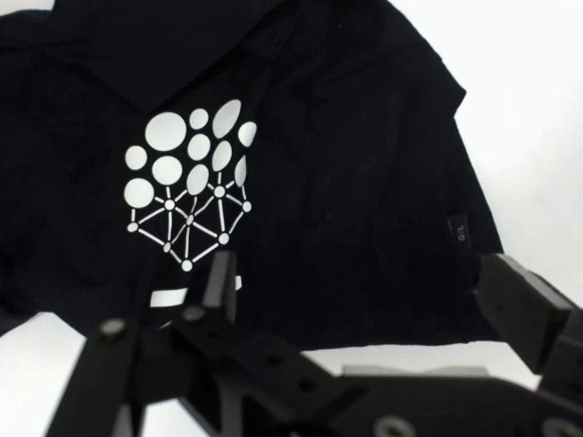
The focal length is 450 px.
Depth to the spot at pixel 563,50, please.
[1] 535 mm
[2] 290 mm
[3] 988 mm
2

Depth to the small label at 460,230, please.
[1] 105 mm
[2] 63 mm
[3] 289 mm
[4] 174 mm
3

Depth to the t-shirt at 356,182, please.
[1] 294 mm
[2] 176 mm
1

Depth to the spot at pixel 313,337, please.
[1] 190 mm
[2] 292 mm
2

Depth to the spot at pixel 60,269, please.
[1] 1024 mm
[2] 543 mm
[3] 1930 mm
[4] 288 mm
4

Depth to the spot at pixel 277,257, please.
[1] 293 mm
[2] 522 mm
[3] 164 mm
1

